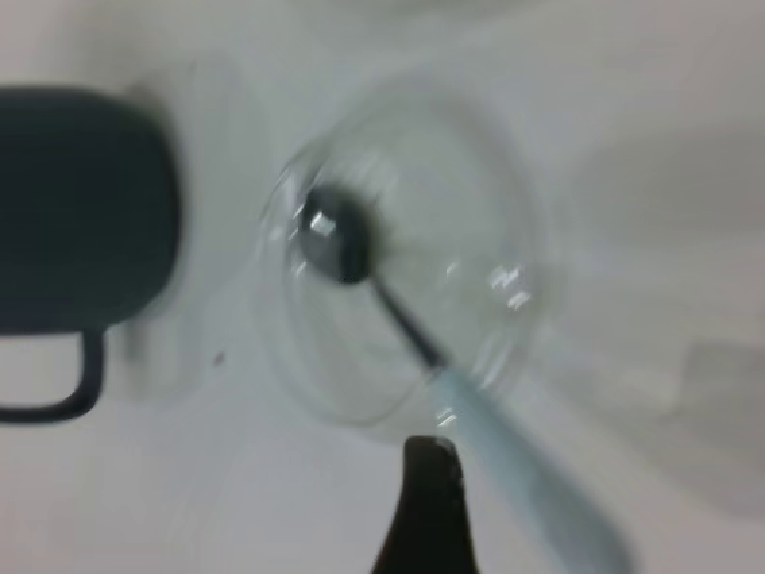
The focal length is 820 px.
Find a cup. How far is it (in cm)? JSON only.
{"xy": [41, 201], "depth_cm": 26.6}
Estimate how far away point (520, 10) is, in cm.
18.7
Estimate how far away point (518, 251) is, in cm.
19.3
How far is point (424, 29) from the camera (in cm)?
20.9
